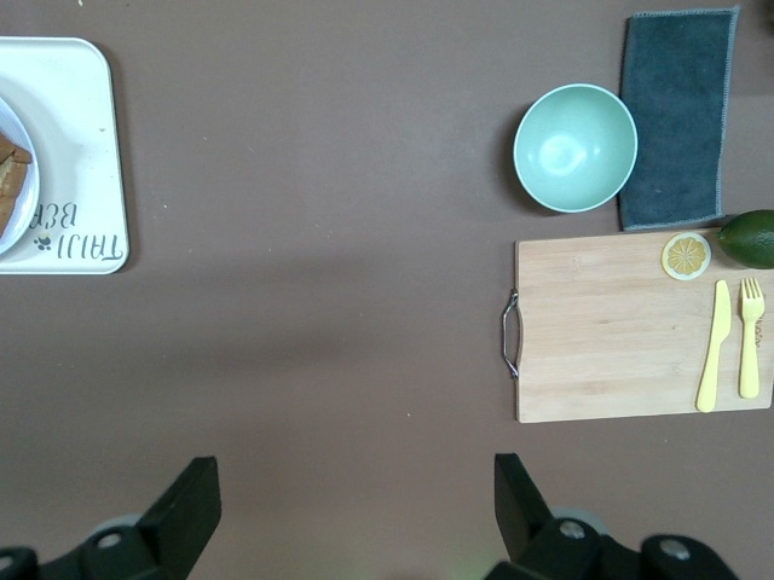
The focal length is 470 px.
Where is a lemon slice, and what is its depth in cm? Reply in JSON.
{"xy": [686, 254], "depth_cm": 55.5}
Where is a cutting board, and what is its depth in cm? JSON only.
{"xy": [613, 341], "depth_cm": 57.9}
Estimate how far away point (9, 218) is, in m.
0.54
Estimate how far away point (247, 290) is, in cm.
57.8
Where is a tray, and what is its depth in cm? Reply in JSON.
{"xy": [55, 79], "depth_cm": 52.9}
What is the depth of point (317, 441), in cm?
61.7
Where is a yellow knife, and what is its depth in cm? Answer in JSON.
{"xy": [721, 317], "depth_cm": 57.2}
